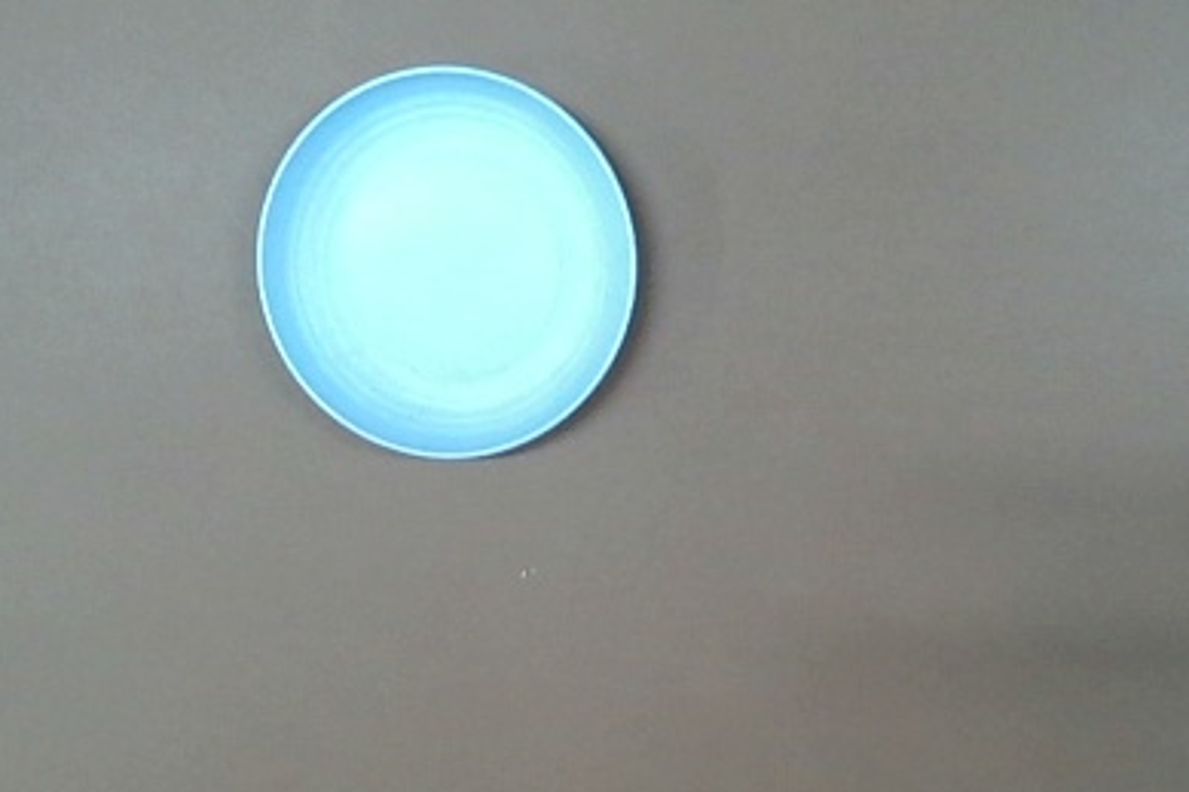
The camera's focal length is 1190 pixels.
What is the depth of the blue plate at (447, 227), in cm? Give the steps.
Physical span ≈ 20.0 cm
Opposite edges: (447, 68), (447, 457)
Apparent span = 457 − 68 = 389 px
Depth = focal length × physical span ÷ apparent span = 1190 × 20.0 ÷ 389 = 61.2 cm
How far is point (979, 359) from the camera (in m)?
0.631
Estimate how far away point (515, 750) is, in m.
0.682
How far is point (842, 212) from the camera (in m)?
0.621
